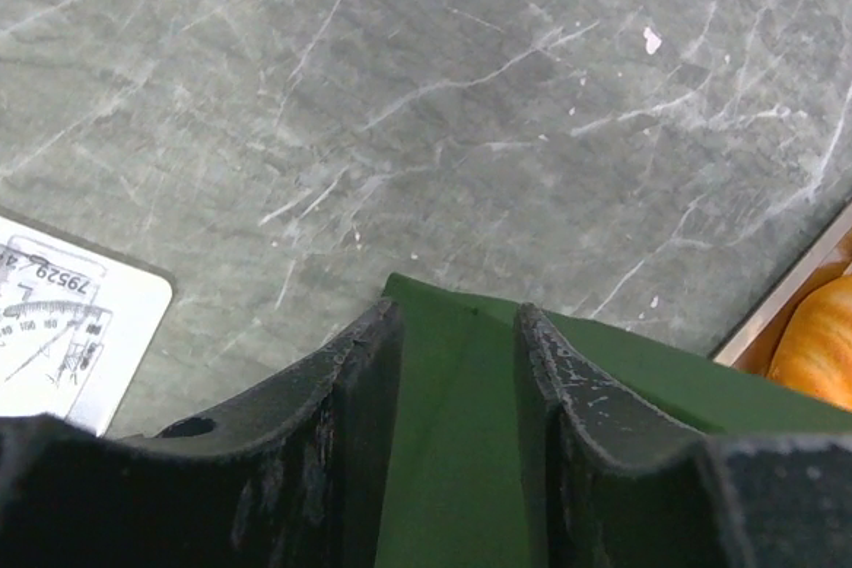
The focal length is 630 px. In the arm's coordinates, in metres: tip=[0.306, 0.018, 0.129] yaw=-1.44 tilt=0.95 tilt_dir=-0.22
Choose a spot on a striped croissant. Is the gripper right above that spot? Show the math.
Striped croissant: pixel (841, 361)
Spot straight below the gripper: (334, 273)
Gap right in the image ≈ 0.270 m
Gap up in the image ≈ -0.051 m
Image right, in the arm's axes = (cos(yaw), sin(yaw)) = (cos(-1.44), sin(-1.44)) = (0.130, -0.991)
Image up, in the arm's axes = (-sin(yaw), cos(yaw)) = (0.991, 0.130)
Move = gap right × image right + gap up × image up = 0.270 × (0.130, -0.991) + (-0.051) × (0.991, 0.130) = (-0.015, -0.274) m
New position = tip + move = (0.306, 0.018) + (-0.015, -0.274) = (0.291, -0.256) m
Length of the move = √((-0.015)² + (-0.274)²) = 0.274 m
Lined up (within 0.02 m)? 0.274 ≥ 0.02, so no
